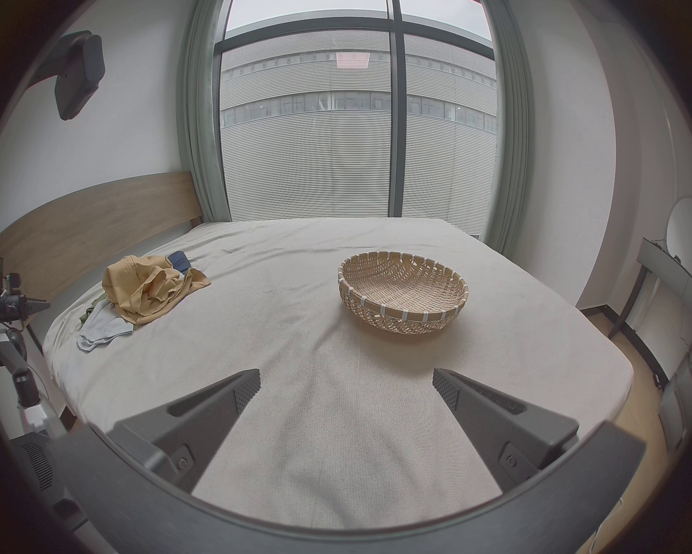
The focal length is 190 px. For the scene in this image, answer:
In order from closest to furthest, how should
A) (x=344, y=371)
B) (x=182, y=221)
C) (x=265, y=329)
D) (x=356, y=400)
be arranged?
1. (x=356, y=400)
2. (x=344, y=371)
3. (x=265, y=329)
4. (x=182, y=221)

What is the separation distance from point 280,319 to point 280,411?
200 millimetres

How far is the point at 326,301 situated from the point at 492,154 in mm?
1726

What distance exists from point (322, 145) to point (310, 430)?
1.578 metres

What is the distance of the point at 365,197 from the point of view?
55.74 inches

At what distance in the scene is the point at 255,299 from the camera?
0.447 metres

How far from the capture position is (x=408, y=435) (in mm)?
178

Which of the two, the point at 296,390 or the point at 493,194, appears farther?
the point at 493,194

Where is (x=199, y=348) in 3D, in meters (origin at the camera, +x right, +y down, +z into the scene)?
(-0.291, 0.140, 0.300)

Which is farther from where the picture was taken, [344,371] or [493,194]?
[493,194]

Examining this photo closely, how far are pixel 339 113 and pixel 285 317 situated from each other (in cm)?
148.8

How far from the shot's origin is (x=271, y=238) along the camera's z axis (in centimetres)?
88.2

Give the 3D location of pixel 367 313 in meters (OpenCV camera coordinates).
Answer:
(0.037, 0.059, 0.309)

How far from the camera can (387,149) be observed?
1.239 meters

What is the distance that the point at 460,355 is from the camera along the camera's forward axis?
28.1cm

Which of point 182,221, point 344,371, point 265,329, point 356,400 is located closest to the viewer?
point 356,400

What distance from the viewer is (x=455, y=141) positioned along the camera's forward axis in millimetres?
1078

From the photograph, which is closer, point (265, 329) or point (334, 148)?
point (265, 329)

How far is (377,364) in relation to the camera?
0.923 feet

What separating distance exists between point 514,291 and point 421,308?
0.349 meters

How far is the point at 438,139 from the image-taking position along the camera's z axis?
1.092 metres

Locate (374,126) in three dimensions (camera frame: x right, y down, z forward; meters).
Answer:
(0.221, -1.132, 1.156)

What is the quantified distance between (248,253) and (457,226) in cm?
154.5
